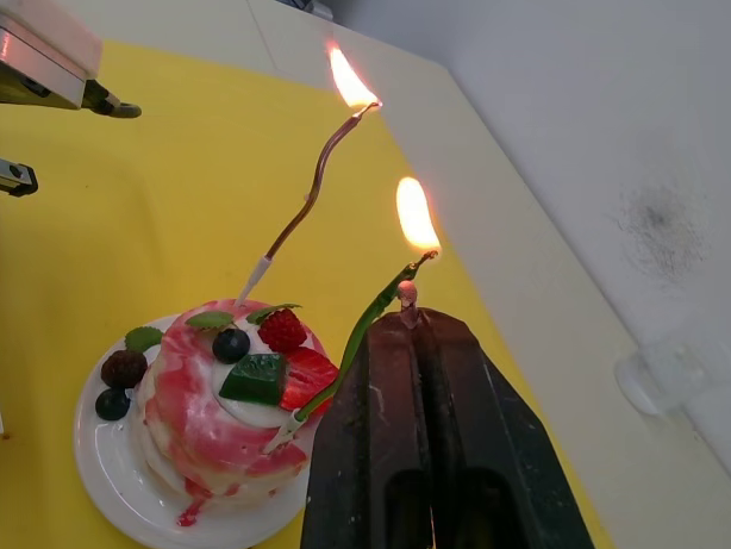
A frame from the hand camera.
Straight-line distance, pixel [513, 145] to the short match seen at [407, 293]: 0.702m.
Checking the short match seen at [407, 293] against pixel [125, 317], the farther from the camera turns out to be pixel [125, 317].
Seen from the camera, pixel [598, 356] lies at a depth of 0.515m.
By my estimate, pixel [513, 145] is 0.725m from the camera.
From where the picture was taken, pixel [419, 328] is about 0.084m away.
